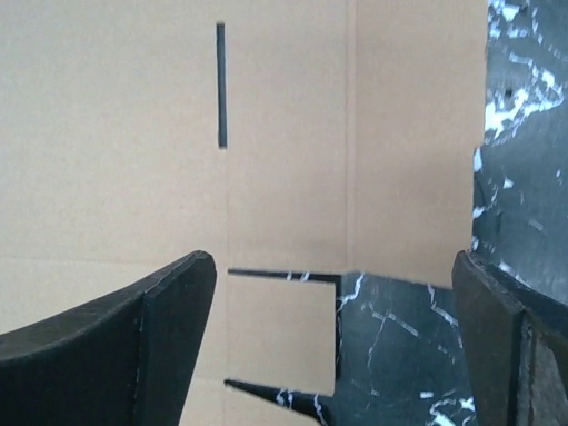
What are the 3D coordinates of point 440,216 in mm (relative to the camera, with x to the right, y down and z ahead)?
(73, 2, 216)

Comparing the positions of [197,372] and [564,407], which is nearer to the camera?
[564,407]

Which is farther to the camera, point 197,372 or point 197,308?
point 197,372

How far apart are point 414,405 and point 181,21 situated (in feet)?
0.72

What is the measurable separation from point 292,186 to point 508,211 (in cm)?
10.2

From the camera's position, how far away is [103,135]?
10.36 inches

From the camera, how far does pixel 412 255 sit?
0.727 feet

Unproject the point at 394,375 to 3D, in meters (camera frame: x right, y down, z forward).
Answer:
(0.054, 0.079, 0.232)

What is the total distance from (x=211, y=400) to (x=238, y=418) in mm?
17

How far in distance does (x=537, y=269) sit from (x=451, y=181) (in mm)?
56

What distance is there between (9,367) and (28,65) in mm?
246

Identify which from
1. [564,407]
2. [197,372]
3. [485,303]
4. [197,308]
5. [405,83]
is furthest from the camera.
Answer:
[197,372]

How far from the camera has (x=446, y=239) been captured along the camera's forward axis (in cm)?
21.6

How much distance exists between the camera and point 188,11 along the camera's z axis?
24.1 cm

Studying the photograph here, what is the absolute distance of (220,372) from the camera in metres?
0.26

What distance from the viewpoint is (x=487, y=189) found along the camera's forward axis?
0.681ft

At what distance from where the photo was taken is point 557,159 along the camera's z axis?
0.20 m

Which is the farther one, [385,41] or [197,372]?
[197,372]

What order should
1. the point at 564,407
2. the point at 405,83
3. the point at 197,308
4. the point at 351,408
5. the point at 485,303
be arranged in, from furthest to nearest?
the point at 351,408 > the point at 405,83 > the point at 197,308 > the point at 485,303 > the point at 564,407

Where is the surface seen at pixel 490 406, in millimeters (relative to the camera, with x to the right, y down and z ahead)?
(48, 45, 107)

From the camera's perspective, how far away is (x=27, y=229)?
284mm

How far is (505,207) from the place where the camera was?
0.21 meters

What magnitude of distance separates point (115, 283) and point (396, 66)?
0.602 ft
